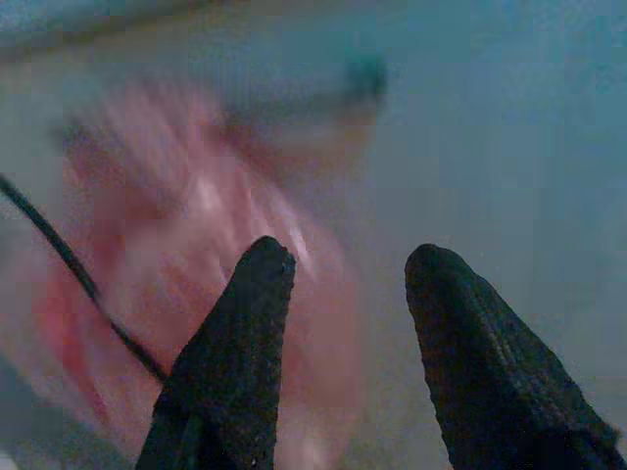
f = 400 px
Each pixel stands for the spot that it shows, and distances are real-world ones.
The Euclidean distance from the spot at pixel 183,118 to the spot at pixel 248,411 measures 16.5 cm.
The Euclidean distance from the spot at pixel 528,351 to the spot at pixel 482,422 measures 1.4 cm.
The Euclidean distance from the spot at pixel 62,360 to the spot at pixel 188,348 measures 25.5 cm.
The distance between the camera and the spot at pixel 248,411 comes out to 6.0 cm.
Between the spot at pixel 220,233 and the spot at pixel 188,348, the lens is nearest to the spot at pixel 188,348.
